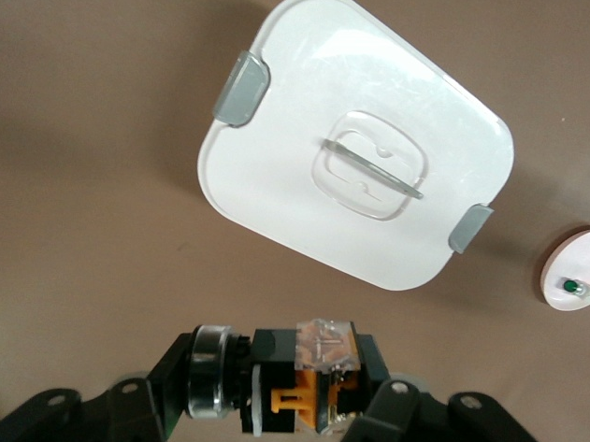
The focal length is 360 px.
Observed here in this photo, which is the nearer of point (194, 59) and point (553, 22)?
point (194, 59)

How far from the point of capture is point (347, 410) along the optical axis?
0.410 feet

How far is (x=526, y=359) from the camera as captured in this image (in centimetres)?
80.0

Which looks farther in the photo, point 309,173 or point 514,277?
point 514,277

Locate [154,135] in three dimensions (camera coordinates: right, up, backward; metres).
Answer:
(-0.183, 0.113, -0.476)

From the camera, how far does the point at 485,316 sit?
0.721 metres

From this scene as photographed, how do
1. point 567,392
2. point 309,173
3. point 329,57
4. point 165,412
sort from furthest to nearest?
point 567,392 → point 309,173 → point 329,57 → point 165,412

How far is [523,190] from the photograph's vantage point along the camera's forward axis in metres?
0.620

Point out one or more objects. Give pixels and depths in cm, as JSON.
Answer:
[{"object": "tiny black boxy orange switch", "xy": [319, 375], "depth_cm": 12.1}]

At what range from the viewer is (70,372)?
23.18 inches

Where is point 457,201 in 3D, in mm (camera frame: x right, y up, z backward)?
(189, 23, -418)

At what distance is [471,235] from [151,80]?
1.435 ft

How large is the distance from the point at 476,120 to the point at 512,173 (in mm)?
281

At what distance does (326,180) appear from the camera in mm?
380

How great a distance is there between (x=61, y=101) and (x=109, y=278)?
0.253 meters

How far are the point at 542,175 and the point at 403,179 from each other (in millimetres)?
380

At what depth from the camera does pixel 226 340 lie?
0.448 ft

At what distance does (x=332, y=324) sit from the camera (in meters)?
0.149
